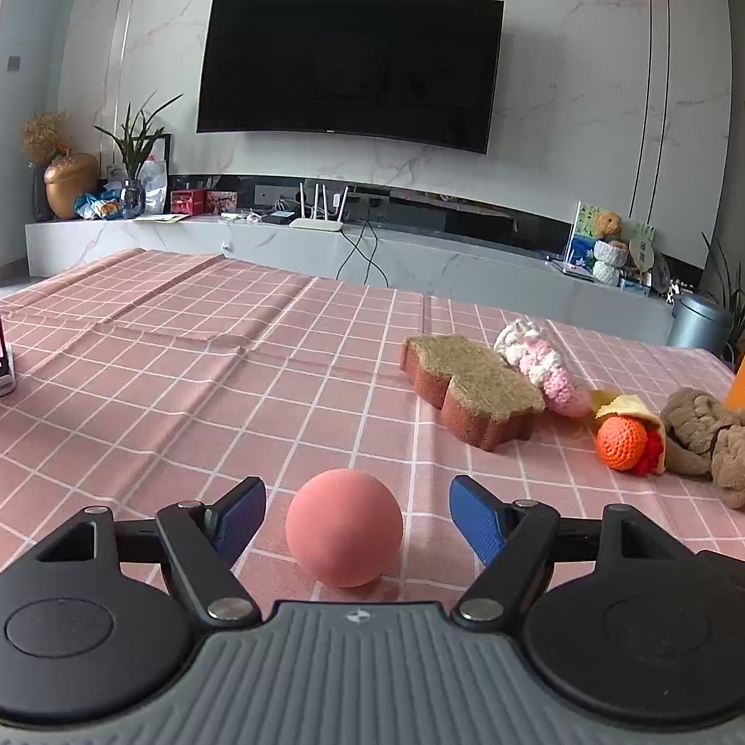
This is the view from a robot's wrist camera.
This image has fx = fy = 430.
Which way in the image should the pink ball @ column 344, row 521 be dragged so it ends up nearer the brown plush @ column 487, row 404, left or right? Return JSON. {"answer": "right"}
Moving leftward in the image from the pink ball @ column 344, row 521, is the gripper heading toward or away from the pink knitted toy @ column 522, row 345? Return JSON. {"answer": "away from"}
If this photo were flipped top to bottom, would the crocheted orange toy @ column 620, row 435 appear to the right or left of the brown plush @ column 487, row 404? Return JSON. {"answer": "right"}
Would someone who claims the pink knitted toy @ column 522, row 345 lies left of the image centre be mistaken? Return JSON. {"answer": "yes"}
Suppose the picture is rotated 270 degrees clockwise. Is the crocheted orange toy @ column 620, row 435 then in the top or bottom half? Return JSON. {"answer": "top"}
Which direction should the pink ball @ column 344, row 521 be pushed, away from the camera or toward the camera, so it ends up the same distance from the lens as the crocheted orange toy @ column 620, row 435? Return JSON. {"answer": "away from the camera"}
